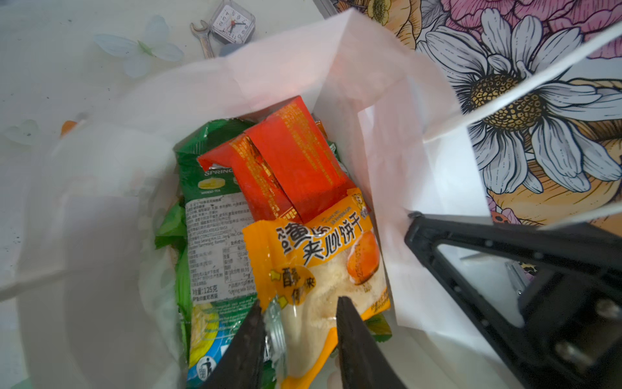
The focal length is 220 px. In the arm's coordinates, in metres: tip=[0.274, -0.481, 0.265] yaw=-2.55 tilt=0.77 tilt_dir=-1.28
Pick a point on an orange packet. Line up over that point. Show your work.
Orange packet: pixel (320, 256)
Spot straight below the gripper: (297, 310)
Gap right in the image ≈ 0.013 m
Gap up in the image ≈ 0.021 m
Image right, in the arm's axes = (cos(yaw), sin(yaw)) = (cos(-2.55), sin(-2.55)) = (-0.830, -0.558)
Image up, in the arm's axes = (-sin(yaw), cos(yaw)) = (0.558, -0.830)
Move = gap right × image right + gap up × image up = 0.013 × (-0.830, -0.558) + 0.021 × (0.558, -0.830) = (0.001, -0.025) m
Target = tip + move = (0.274, -0.481) + (0.001, -0.025) = (0.275, -0.506) m
Distance to move = √(0.001² + (-0.025)²) = 0.025 m
Lined up before the move (within 0.02 m)? 0.025 ≥ 0.02, so no
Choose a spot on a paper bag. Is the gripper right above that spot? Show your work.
Paper bag: pixel (336, 67)
Spot straight below the gripper: (297, 310)
Gap right in the image ≈ 0.024 m
Gap up in the image ≈ 0.127 m
Image right, in the arm's axes = (cos(yaw), sin(yaw)) = (cos(-2.55), sin(-2.55)) = (-0.830, -0.558)
Image up, in the arm's axes = (-sin(yaw), cos(yaw)) = (0.558, -0.830)
Move = gap right × image right + gap up × image up = 0.024 × (-0.830, -0.558) + 0.127 × (0.558, -0.830) = (0.051, -0.119) m
Target = tip + move = (0.274, -0.481) + (0.051, -0.119) = (0.325, -0.600) m
Distance to move = √(0.051² + (-0.119)²) = 0.129 m
Lined up (within 0.02 m)? 0.129 ≥ 0.02, so no
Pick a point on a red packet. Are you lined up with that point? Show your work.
Red packet: pixel (292, 158)
Spot straight below the gripper: (297, 310)
Gap right in the image ≈ 0.003 m
Gap up in the image ≈ 0.080 m
Image right, in the arm's axes = (cos(yaw), sin(yaw)) = (cos(-2.55), sin(-2.55)) = (-0.830, -0.558)
Image up, in the arm's axes = (-sin(yaw), cos(yaw)) = (0.558, -0.830)
Move = gap right × image right + gap up × image up = 0.003 × (-0.830, -0.558) + 0.080 × (0.558, -0.830) = (0.042, -0.068) m
Target = tip + move = (0.274, -0.481) + (0.042, -0.068) = (0.316, -0.549) m
Distance to move = √(0.042² + (-0.068)²) = 0.080 m
Lined up (within 0.02 m)? 0.080 ≥ 0.02, so no
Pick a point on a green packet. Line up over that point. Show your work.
Green packet: pixel (215, 216)
Spot straight below the gripper: (297, 310)
Gap right in the image ≈ -0.043 m
Gap up in the image ≈ 0.046 m
Image right, in the arm's axes = (cos(yaw), sin(yaw)) = (cos(-2.55), sin(-2.55)) = (-0.830, -0.558)
Image up, in the arm's axes = (-sin(yaw), cos(yaw)) = (0.558, -0.830)
Move = gap right × image right + gap up × image up = -0.043 × (-0.830, -0.558) + 0.046 × (0.558, -0.830) = (0.061, -0.014) m
Target = tip + move = (0.274, -0.481) + (0.061, -0.014) = (0.335, -0.495) m
Distance to move = √(0.061² + (-0.014)²) = 0.063 m
Lined up before the move (within 0.02 m)? 0.063 ≥ 0.02, so no
